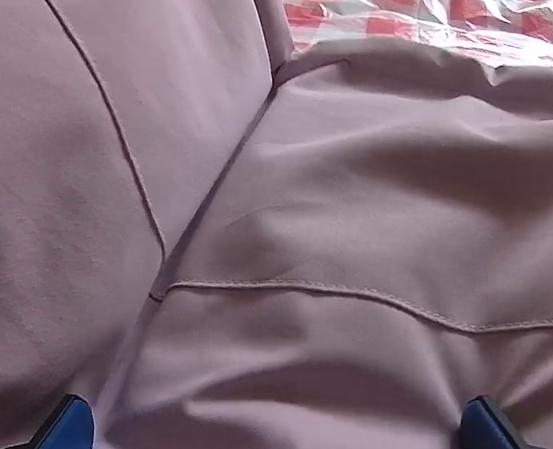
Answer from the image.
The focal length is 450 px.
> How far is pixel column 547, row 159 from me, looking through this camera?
147 millimetres
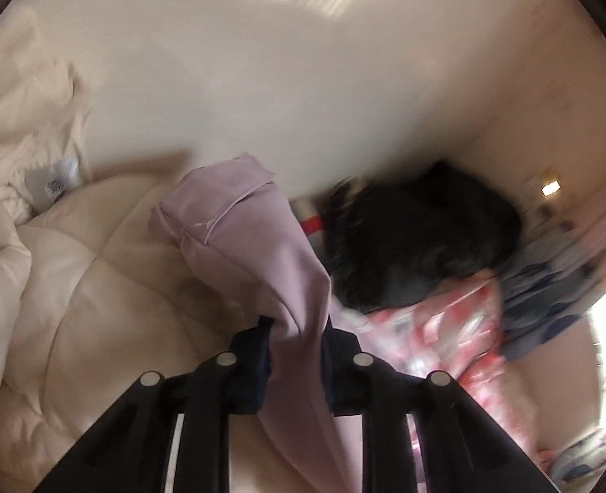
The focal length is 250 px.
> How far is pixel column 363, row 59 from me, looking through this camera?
228 millimetres
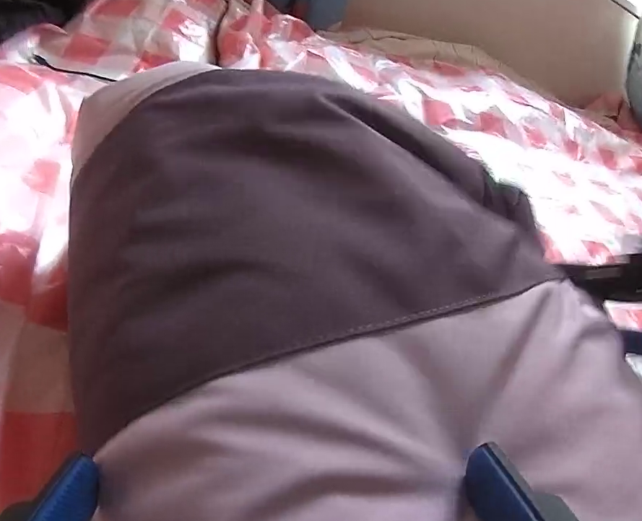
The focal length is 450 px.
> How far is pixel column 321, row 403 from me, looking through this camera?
111 millimetres
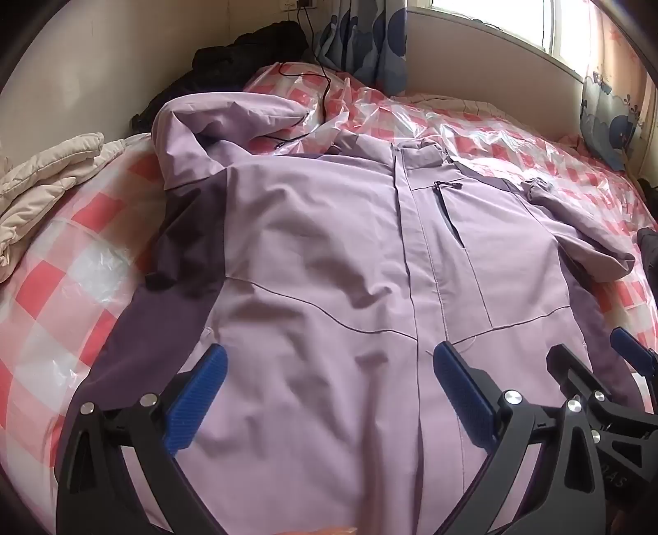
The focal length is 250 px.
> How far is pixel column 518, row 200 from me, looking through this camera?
317 millimetres
